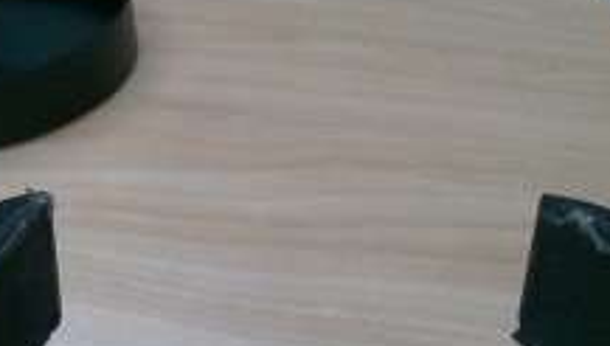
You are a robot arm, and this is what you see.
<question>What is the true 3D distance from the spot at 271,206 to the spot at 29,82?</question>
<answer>101 mm</answer>
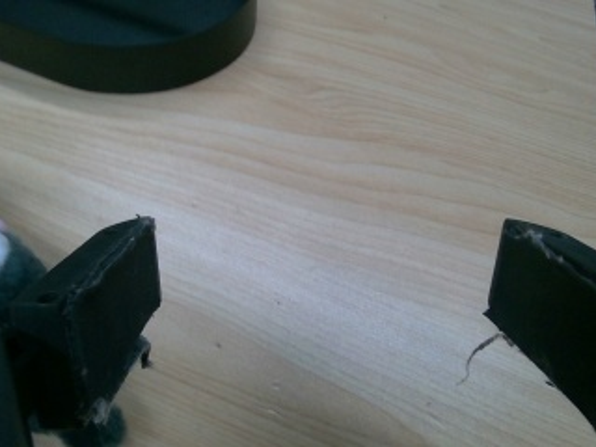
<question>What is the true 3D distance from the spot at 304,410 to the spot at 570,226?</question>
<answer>165 mm</answer>
